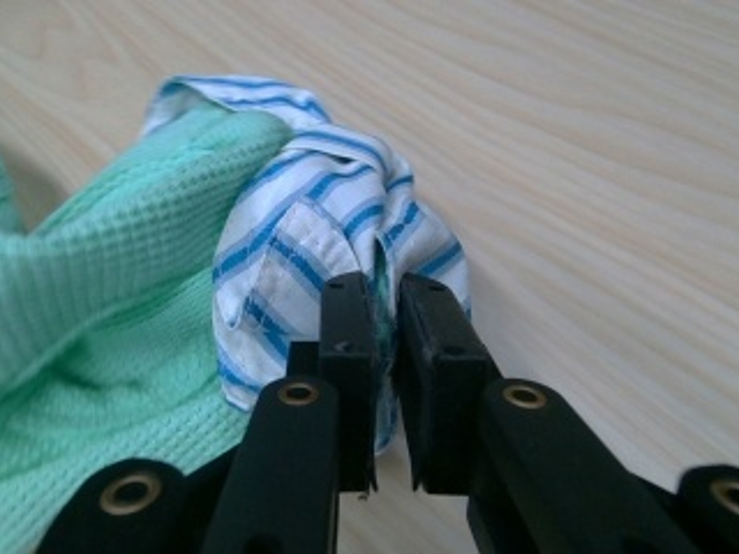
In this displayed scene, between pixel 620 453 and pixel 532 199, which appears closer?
pixel 620 453

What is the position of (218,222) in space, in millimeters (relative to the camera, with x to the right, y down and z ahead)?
(-37, -13, 121)

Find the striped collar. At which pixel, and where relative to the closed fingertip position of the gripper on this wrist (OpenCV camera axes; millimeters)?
[324, 227], offset (-9, -16, -14)

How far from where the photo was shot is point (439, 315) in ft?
0.273

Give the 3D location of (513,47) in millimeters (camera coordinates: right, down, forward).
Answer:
(58, -93, 207)

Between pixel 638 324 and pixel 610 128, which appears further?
pixel 610 128

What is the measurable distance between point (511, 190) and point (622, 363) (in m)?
0.063

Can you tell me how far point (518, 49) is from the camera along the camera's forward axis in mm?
206

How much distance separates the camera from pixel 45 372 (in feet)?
0.344

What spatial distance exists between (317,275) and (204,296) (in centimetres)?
4.1

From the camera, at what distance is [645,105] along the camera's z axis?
0.619ft

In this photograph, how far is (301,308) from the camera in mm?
97

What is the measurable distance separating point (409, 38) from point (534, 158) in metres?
0.080

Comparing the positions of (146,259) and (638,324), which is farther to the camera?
(638,324)

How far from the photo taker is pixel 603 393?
0.439 feet

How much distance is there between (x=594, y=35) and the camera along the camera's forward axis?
0.690 ft

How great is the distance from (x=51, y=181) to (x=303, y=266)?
0.437 feet

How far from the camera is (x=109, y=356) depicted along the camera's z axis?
0.367 feet
